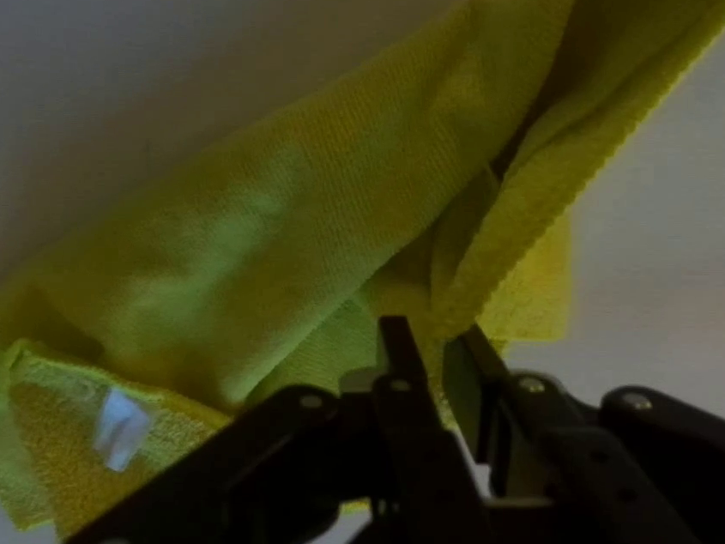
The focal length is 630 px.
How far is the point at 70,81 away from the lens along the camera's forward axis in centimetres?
20.6

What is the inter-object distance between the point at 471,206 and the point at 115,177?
125 mm

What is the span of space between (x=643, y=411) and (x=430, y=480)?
0.167 ft

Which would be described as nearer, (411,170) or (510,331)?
(411,170)

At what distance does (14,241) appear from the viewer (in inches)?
9.14

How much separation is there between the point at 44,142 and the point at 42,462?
115 mm

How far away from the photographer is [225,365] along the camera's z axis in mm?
220

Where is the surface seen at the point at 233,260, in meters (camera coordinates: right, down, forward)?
(-0.042, -0.004, 0.203)

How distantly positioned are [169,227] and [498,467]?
123 mm

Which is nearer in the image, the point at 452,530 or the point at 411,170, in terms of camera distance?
the point at 452,530

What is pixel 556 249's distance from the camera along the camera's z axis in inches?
9.00

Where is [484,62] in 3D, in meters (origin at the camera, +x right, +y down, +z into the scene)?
(0.033, -0.057, 0.175)

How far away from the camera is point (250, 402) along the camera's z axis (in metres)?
0.236

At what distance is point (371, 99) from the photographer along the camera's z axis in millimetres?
179

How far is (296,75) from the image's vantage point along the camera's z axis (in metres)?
0.205

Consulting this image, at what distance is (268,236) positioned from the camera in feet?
0.649

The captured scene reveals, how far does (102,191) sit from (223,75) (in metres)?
0.063

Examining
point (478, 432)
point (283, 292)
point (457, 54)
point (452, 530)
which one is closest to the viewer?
point (452, 530)

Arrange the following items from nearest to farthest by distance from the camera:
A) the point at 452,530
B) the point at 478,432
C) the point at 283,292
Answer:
the point at 452,530
the point at 478,432
the point at 283,292

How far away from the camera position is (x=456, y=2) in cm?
19.5

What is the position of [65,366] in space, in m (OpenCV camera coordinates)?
(-0.102, 0.033, 0.209)

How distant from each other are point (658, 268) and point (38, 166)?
228 mm
